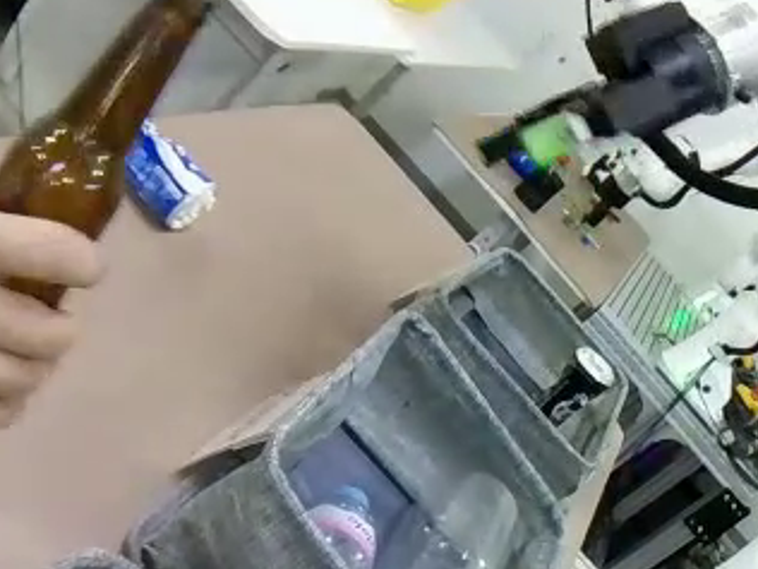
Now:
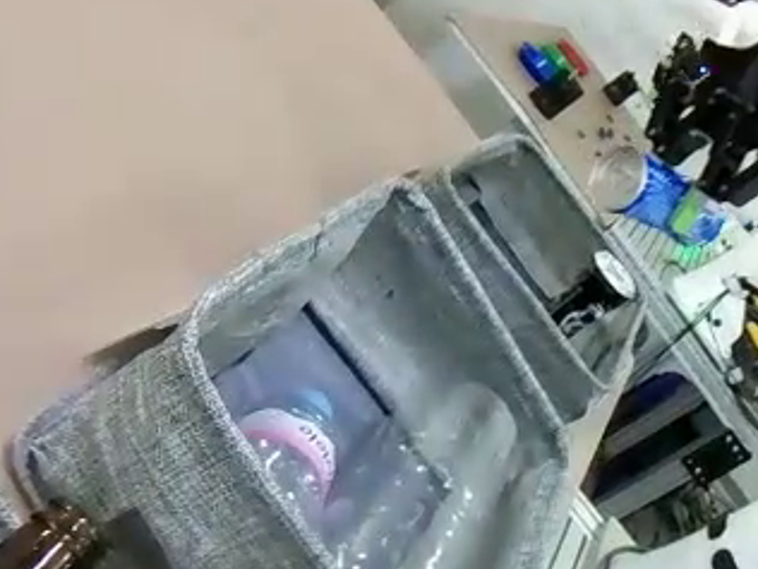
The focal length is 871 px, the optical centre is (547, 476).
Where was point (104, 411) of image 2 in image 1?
[206, 516]
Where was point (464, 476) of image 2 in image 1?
[477, 548]
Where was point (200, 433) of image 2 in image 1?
[285, 527]
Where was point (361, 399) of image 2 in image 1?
[390, 492]
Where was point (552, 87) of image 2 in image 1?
[535, 182]
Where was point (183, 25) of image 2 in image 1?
[210, 178]
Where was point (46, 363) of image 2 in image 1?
[145, 479]
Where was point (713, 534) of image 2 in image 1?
out of view
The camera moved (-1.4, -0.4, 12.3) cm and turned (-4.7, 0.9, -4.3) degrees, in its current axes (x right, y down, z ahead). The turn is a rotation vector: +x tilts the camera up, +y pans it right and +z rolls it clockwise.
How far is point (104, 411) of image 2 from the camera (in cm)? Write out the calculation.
Match in image 1: (206, 516)
Lens distortion: too large to triangulate
Estimated depth ~ 30.3 cm
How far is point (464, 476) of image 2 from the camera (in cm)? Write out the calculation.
Match in image 1: (477, 548)
Lens distortion: small
With the camera's turn undone = (477, 548) rotated by (4.7, -0.9, 4.3) degrees = (461, 471)
Disparity in y = 471 - 476 = -5 px, too small to triangulate
Estimated depth ~ 52.0 cm
